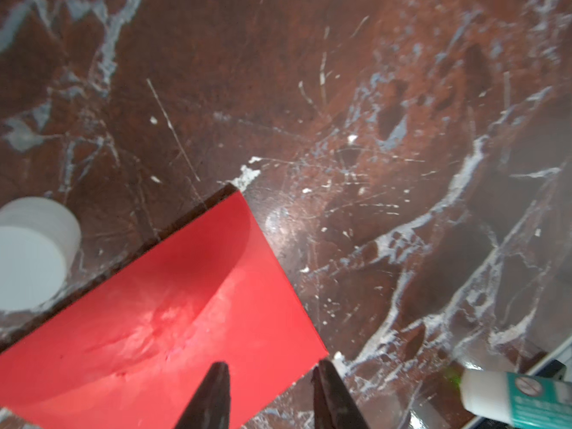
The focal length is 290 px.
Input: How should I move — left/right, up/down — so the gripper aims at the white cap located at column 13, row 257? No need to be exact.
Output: 7 cm to the left, then 4 cm up.
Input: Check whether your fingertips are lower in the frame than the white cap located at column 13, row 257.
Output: Yes.
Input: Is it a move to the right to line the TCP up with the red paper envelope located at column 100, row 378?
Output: No.
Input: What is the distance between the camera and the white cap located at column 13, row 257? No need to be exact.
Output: 7 cm.
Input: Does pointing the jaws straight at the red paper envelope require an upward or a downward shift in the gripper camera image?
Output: Down.
